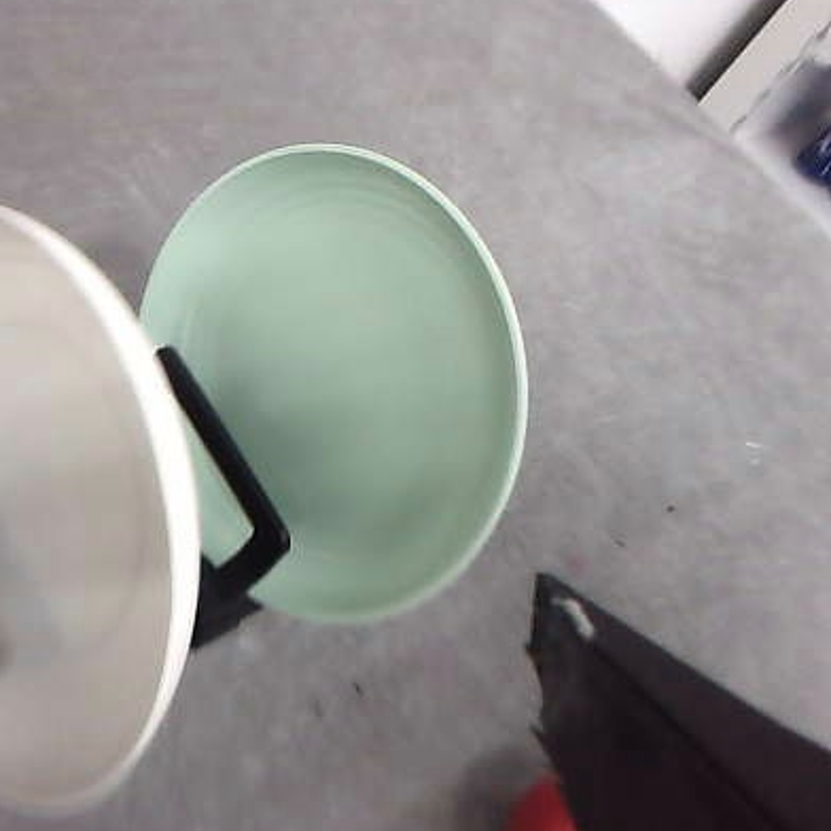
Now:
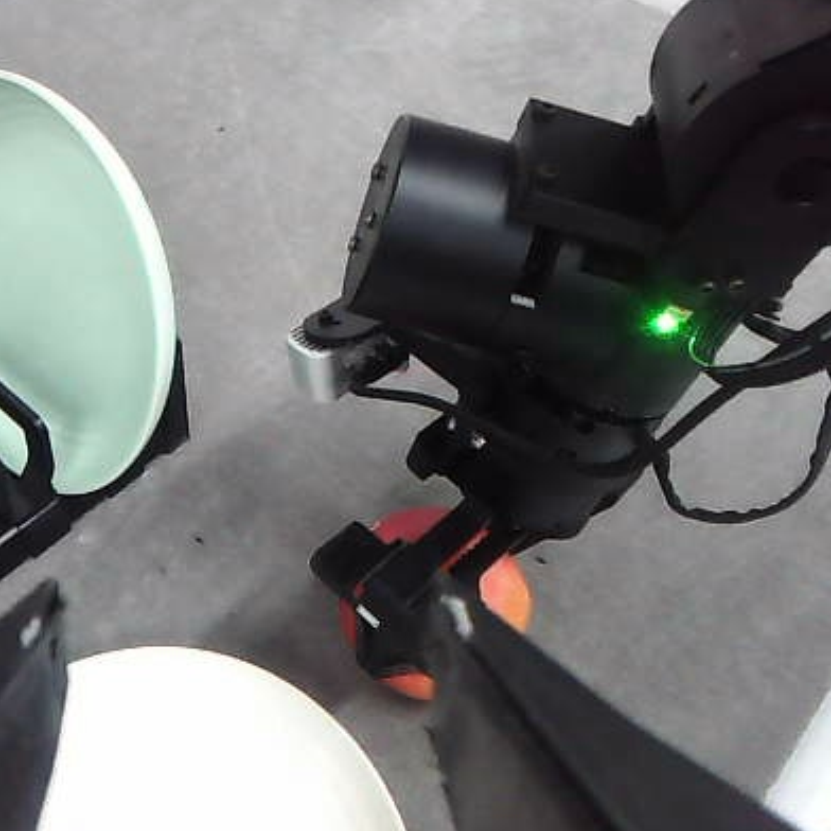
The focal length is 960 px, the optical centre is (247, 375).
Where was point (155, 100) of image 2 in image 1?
[379, 150]
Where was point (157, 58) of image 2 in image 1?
[387, 101]
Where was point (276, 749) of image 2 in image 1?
out of view
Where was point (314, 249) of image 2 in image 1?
hidden
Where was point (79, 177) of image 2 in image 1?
[439, 309]
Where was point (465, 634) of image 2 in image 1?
on the gripper
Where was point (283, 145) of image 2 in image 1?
[493, 256]
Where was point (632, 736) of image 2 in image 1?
on the gripper
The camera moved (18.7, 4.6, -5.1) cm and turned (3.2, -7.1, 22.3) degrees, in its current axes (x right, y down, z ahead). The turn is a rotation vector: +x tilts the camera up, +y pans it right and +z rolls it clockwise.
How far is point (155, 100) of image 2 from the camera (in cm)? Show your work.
In image 1: (379, 150)
Lens distortion: small
With the camera's turn undone = (379, 150) rotated by (-3.2, 7.1, -22.3) degrees = (411, 145)
Disparity in x = 411 - 155 = 256 px
Pixels from centre = 411 - 247 = 164 px
Depth = (focal length · move right - pixels from centre · move ahead) / disparity = (960 · 18.7 - 164 · (-5.1)) / 256 = (17952 - (-836.4)) / 256 = 18788.4 / 256 = 73.4 cm
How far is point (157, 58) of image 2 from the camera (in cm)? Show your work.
In image 1: (387, 101)
Lens distortion: small
With the camera's turn undone = (387, 101) rotated by (-3.2, 7.1, -22.3) degrees = (399, 97)
Disparity in x = 399 - 157 = 242 px
Pixels from centre = 399 - 247 = 152 px
Depth = (focal length · move right - pixels from centre · move ahead) / disparity = (960 · 18.7 - 152 · (-5.1)) / 242 = (17952 - (-775.2)) / 242 = 18727.2 / 242 = 77.4 cm
